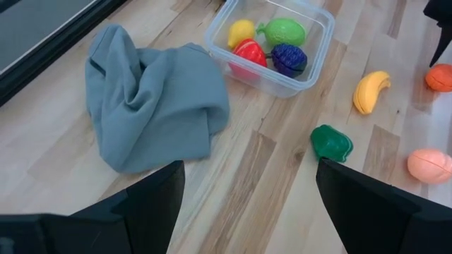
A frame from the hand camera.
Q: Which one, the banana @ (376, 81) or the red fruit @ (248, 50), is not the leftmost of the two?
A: the banana
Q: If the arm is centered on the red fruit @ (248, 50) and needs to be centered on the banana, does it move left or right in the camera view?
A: right
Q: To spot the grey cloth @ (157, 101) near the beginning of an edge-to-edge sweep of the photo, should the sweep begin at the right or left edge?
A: left
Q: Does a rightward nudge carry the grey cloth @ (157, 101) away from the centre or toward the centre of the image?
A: toward the centre
